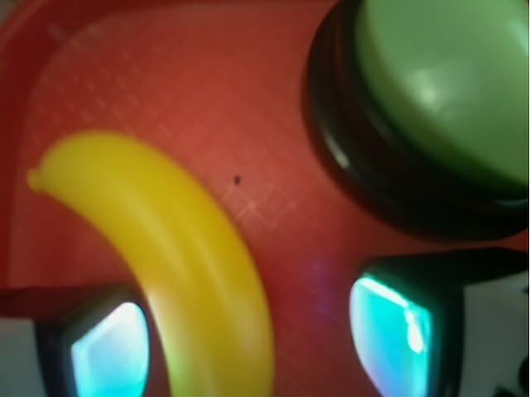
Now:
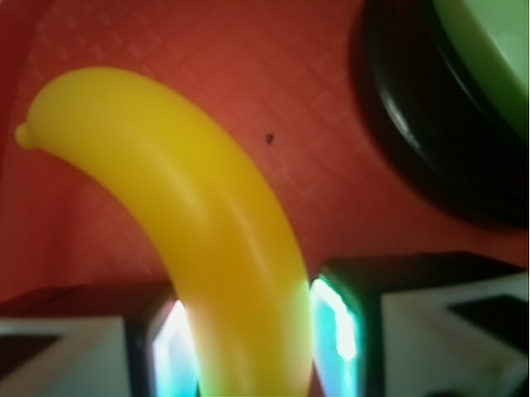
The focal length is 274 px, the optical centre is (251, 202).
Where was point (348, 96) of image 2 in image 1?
[303, 136]
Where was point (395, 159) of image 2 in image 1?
[348, 187]
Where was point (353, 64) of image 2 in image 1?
[305, 106]
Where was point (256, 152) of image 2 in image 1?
[226, 192]
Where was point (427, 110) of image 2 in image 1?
[362, 148]
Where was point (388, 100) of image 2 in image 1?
[331, 141]
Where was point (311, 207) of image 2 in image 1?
[278, 236]
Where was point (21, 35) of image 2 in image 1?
[17, 104]
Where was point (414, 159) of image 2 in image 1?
[360, 188]
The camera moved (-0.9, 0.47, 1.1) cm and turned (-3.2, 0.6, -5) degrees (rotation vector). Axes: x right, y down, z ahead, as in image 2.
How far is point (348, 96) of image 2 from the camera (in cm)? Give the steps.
Match in image 1: (303, 136)
Lens distortion: small
Corrected for the turn = (303, 136) rotated by (3.2, -0.6, 5) degrees = (307, 125)
Parallax in x = 307 - 348 = -41 px
Pixels from centre = 307 - 251 = 56 px
Depth = (focal length · move right - pixels from centre · move ahead) / parallax = (274 · (-0.9) - 56 · 1.1) / (-41) = (-246.6 - 61.6) / (-41) = -308.2 / (-41) = 7.5 cm
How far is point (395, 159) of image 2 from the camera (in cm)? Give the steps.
Match in image 1: (348, 187)
Lens distortion: small
Corrected for the turn = (348, 187) rotated by (3.2, -0.6, 5) degrees = (347, 180)
Parallax in x = 347 - 395 = -48 px
Pixels from centre = 347 - 251 = 96 px
Depth = (focal length · move right - pixels from centre · move ahead) / parallax = (274 · (-0.9) - 96 · 1.1) / (-48) = (-246.6 - 105.6) / (-48) = -352.2 / (-48) = 7.3 cm
